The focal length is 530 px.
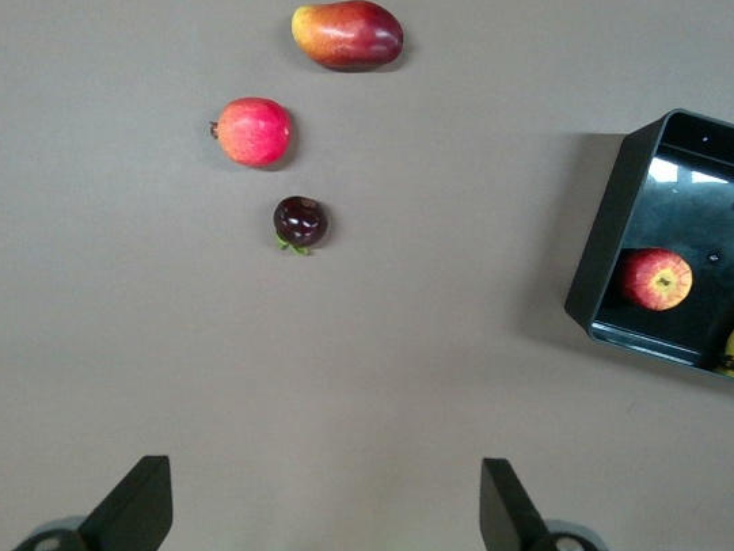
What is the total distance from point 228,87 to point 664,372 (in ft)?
2.074

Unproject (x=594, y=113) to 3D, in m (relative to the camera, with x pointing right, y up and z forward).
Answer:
(0.263, 0.187, 0.612)

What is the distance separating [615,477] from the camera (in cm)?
67.2

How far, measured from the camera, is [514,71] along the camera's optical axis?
606 mm

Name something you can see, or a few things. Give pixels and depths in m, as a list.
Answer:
- apple (658, 281): 0.571 m
- box (611, 227): 0.566 m
- dark plum (300, 221): 0.583 m
- plain red round fruit (253, 132): 0.555 m

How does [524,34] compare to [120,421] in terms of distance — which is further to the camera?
[120,421]

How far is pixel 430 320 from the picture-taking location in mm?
649

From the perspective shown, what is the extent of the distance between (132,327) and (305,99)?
0.356 metres

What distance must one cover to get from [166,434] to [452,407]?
1.229 feet

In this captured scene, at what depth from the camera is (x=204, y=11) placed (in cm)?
60.5

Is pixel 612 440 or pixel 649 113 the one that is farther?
pixel 612 440

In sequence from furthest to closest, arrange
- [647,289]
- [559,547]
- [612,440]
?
1. [612,440]
2. [647,289]
3. [559,547]

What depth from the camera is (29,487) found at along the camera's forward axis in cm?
69.5

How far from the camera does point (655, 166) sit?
2.028 feet

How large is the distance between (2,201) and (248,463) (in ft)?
1.484

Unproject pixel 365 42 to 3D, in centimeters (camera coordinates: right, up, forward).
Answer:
(-0.2, 24.5, 55.7)

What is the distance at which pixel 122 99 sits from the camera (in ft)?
2.034

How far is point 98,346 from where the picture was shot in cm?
66.4
